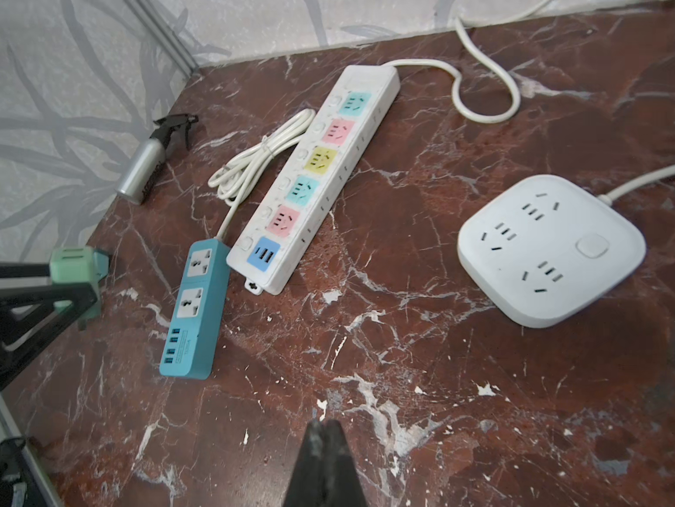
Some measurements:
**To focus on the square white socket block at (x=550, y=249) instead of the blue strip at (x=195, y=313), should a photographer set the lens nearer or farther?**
Nearer.

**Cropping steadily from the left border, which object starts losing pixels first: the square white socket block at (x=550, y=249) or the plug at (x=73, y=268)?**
The plug.

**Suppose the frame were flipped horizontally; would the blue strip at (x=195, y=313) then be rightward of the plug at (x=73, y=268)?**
No.

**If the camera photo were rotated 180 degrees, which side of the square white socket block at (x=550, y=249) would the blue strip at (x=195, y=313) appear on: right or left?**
Right.

